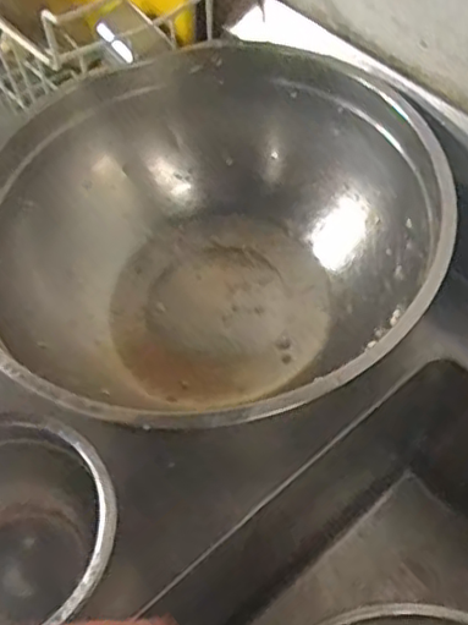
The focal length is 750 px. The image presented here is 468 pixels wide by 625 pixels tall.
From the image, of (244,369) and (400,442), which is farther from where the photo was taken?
(400,442)

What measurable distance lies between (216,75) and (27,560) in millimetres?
442

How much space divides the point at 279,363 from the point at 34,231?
0.24 metres

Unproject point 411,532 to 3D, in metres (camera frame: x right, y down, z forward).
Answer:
(0.183, 0.228, 0.771)

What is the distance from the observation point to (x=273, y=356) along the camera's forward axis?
647mm

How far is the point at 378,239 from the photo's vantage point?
65.2cm

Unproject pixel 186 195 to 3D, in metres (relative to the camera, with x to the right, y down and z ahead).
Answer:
(-0.046, -0.114, 0.726)

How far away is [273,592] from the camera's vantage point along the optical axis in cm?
76.2

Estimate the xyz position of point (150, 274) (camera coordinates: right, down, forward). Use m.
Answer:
(-0.080, -0.036, 0.715)

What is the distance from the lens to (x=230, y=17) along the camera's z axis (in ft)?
2.38

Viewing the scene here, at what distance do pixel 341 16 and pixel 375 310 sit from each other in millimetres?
258

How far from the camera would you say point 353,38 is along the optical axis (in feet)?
2.15

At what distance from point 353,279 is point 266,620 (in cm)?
37.1

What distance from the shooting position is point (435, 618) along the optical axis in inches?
24.72

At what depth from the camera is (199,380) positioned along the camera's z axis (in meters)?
0.62

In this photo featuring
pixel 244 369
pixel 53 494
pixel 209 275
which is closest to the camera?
pixel 53 494

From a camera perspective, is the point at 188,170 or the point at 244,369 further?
the point at 188,170

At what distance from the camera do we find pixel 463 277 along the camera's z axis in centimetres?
62.3

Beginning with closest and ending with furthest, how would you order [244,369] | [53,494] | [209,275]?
[53,494]
[244,369]
[209,275]

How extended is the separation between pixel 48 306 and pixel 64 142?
149 millimetres

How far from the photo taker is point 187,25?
0.70 meters

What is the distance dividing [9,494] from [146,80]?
36.9 cm

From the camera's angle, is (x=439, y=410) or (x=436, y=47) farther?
(x=439, y=410)
